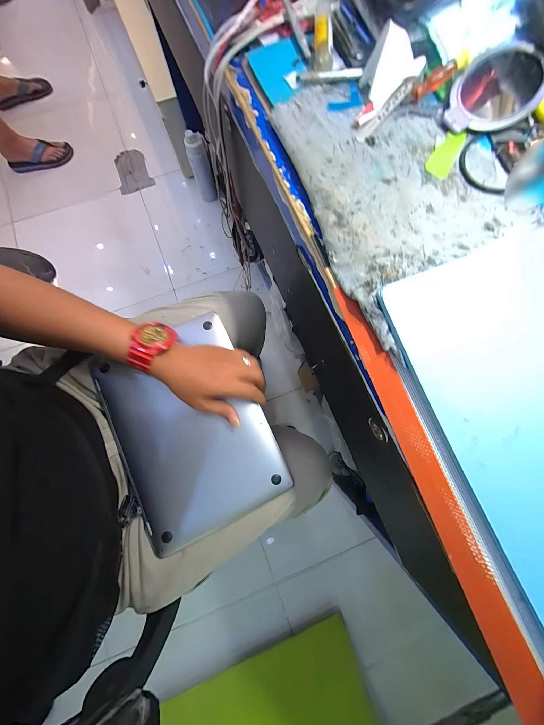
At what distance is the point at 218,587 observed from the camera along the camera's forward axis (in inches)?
34.89

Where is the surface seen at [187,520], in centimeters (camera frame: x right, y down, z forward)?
(-12.0, 22.3, 35.0)

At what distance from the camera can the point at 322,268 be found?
0.838 ft

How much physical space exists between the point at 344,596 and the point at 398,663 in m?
0.27

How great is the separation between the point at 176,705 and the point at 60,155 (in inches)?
89.70

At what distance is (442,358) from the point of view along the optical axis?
0.708 ft

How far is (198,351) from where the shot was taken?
352 mm

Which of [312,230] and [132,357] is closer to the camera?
[312,230]

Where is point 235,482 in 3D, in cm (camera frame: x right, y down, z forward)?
(-5.4, 17.8, 36.6)

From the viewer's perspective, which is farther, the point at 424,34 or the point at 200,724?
the point at 200,724

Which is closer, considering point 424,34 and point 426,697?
point 424,34

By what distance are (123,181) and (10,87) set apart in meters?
0.84

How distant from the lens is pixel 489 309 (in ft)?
0.75

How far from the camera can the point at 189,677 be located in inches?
30.43

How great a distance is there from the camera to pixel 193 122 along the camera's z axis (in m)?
0.93

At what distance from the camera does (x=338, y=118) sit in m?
0.28

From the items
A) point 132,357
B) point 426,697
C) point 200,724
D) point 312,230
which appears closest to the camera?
point 312,230

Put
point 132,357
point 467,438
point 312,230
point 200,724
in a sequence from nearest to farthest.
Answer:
point 467,438, point 312,230, point 132,357, point 200,724

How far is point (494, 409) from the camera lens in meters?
0.21

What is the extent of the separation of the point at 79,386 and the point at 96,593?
26.4cm

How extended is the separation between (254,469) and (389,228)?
35.0cm

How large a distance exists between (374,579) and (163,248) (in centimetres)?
196.4

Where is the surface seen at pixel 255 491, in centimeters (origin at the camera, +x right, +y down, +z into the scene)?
(-2.4, 18.8, 36.1)
